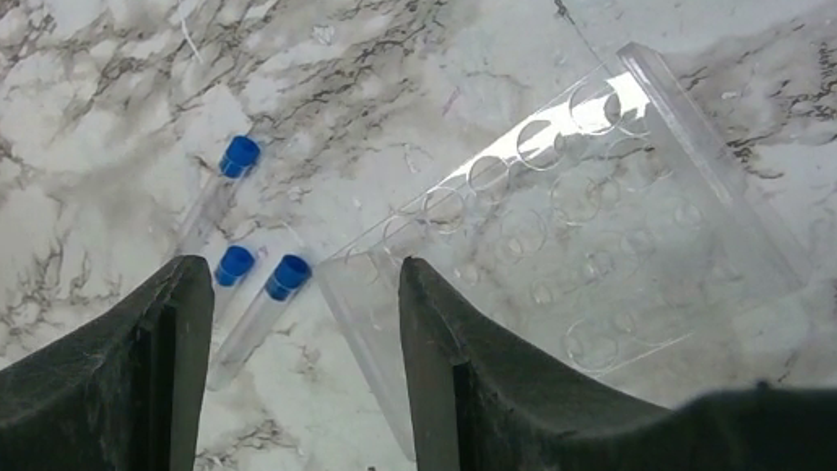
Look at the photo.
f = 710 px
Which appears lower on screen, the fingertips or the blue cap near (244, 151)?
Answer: the fingertips
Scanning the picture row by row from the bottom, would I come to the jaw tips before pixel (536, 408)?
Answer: no
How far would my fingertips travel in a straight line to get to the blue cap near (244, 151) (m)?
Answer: 0.168
